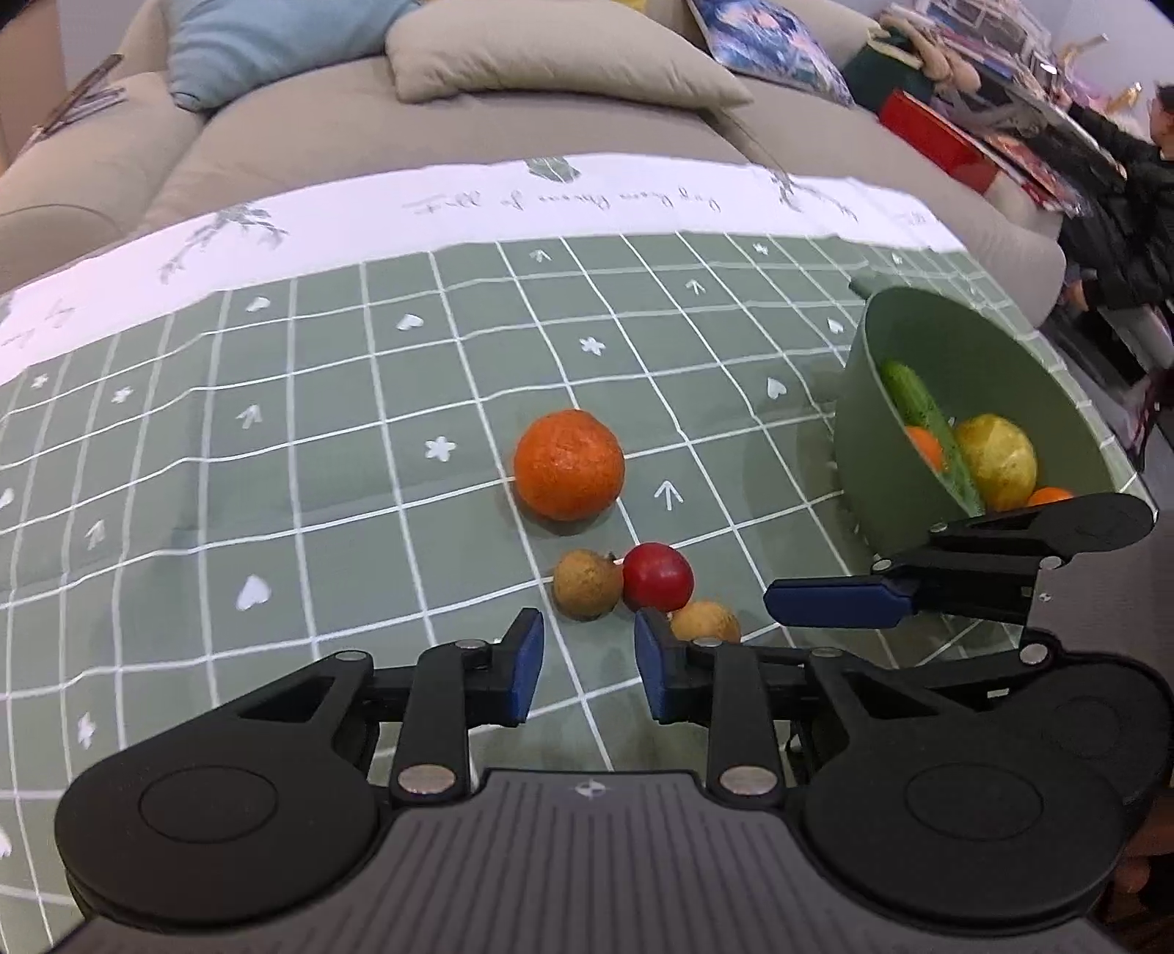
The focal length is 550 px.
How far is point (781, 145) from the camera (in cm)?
61.1
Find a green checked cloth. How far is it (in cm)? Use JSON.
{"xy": [293, 439], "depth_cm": 23.8}
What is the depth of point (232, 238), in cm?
32.9
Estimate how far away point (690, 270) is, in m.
0.367
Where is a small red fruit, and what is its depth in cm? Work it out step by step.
Position in the image: (658, 577)
Opposite edges: (622, 578), (693, 578)
Size in pixels = 693 - 622 = 71 px
Actual size ≈ 2.8 cm
Distance = focal length * actual size / size in pixels = 550 * 2.8 / 71 = 21.7 cm
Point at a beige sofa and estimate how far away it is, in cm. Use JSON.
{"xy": [439, 124], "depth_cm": 46.7}
